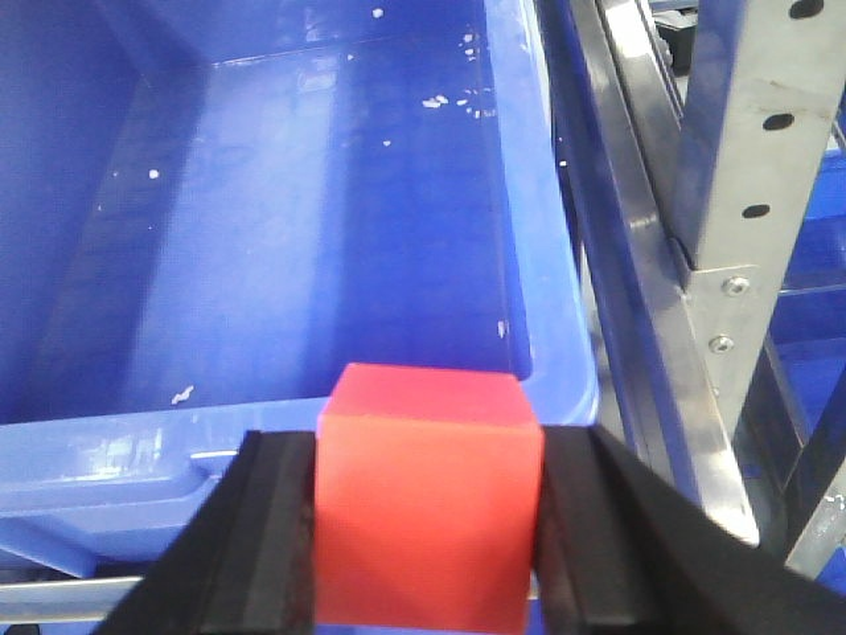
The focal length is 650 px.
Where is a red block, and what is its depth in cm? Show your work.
Pixel: (426, 509)
Endpoints: (314, 492), (537, 505)
Size in the image = √((537 − 314)² + (505 − 492)²) = 223 px
Real size ≈ 3.2 cm
Distance from the camera = focal length × real size / size in the image = 650 × 3.2 / 223 = 9.3 cm
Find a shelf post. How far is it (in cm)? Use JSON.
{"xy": [755, 158], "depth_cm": 29.5}
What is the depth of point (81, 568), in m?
0.32
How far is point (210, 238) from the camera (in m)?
0.47
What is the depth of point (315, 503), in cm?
9.5
